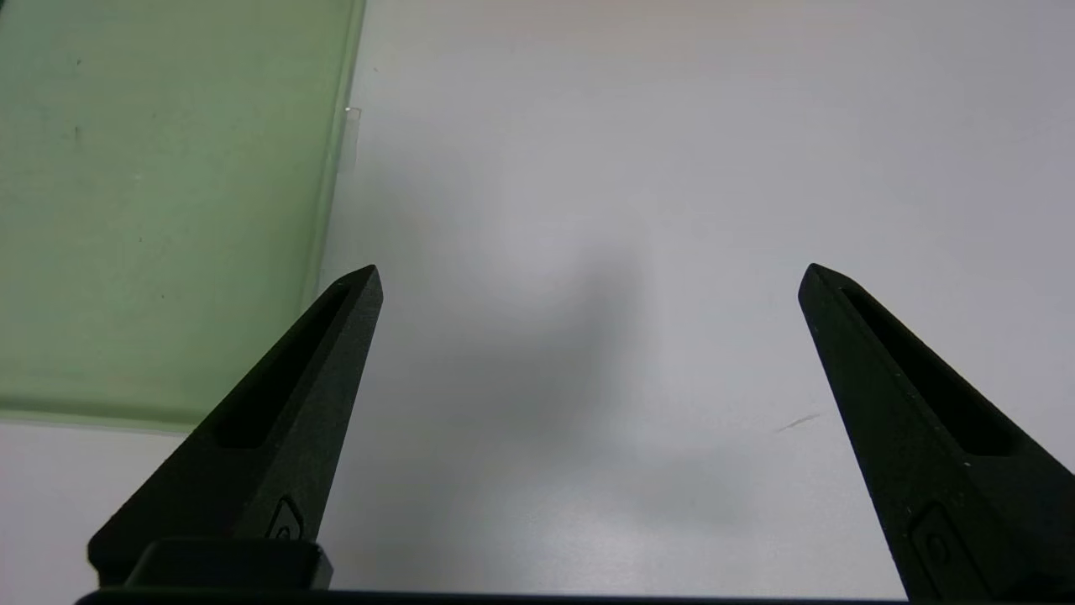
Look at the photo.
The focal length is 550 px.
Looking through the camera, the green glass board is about 22.5 cm away.
